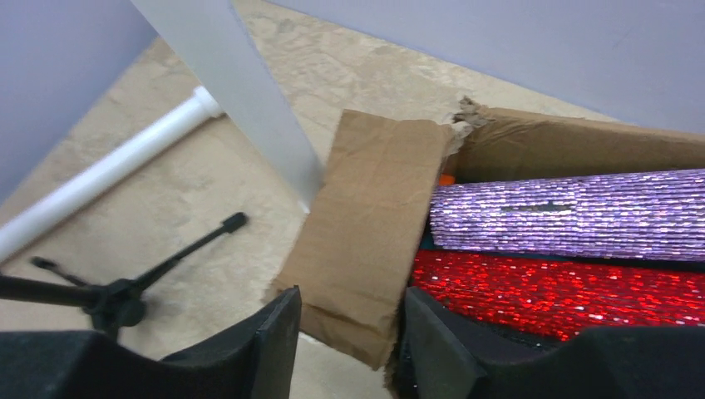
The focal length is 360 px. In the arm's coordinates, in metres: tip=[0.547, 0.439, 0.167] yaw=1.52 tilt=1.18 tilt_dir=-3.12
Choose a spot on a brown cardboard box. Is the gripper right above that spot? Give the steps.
Brown cardboard box: pixel (351, 257)
Where the gripper would land: (356, 296)
Offset right in the picture ~ -0.003 m
Offset up in the picture ~ 0.018 m
Picture right, in the arm's axes = (cos(yaw), sin(yaw)) = (cos(1.52), sin(1.52)) = (0.051, 0.999)
Picture up, in the arm's axes = (-sin(yaw), cos(yaw)) = (-0.999, 0.051)
Move = offset right * picture right + offset up * picture up = -0.003 * (0.051, 0.999) + 0.018 * (-0.999, 0.051) = (-0.018, -0.002) m
Target = tip + move = (0.547, 0.439) + (-0.018, -0.002) = (0.529, 0.437) m
Distance to move = sqrt((-0.018)**2 + (-0.002)**2) = 0.018 m
Lined up (within 0.02 m)? 0.018 < 0.02, so yes
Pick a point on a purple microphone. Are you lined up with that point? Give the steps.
Purple microphone: pixel (625, 215)
Where the gripper would land: (356, 296)
Offset right in the picture ~ 0.113 m
Offset up in the picture ~ 0.028 m
Picture right, in the arm's axes = (cos(yaw), sin(yaw)) = (cos(1.52), sin(1.52)) = (0.051, 0.999)
Picture up, in the arm's axes = (-sin(yaw), cos(yaw)) = (-0.999, 0.051)
Move = offset right * picture right + offset up * picture up = 0.113 * (0.051, 0.999) + 0.028 * (-0.999, 0.051) = (-0.022, 0.114) m
Target = tip + move = (0.547, 0.439) + (-0.022, 0.114) = (0.525, 0.553) m
Distance to move = sqrt((-0.022)**2 + 0.114**2) = 0.116 m
Lined up (within 0.02 m)? 0.116 >= 0.02, so no
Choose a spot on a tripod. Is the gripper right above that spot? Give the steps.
Tripod: pixel (110, 302)
Where the gripper would land: (356, 296)
Offset right in the picture ~ -0.207 m
Offset up in the picture ~ 0.020 m
Picture right, in the arm's axes = (cos(yaw), sin(yaw)) = (cos(1.52), sin(1.52)) = (0.051, 0.999)
Picture up, in the arm's axes = (-sin(yaw), cos(yaw)) = (-0.999, 0.051)
Move = offset right * picture right + offset up * picture up = -0.207 * (0.051, 0.999) + 0.020 * (-0.999, 0.051) = (-0.031, -0.206) m
Target = tip + move = (0.547, 0.439) + (-0.031, -0.206) = (0.516, 0.233) m
Distance to move = sqrt((-0.031)**2 + (-0.206)**2) = 0.208 m
Lined up (within 0.02 m)? 0.208 >= 0.02, so no
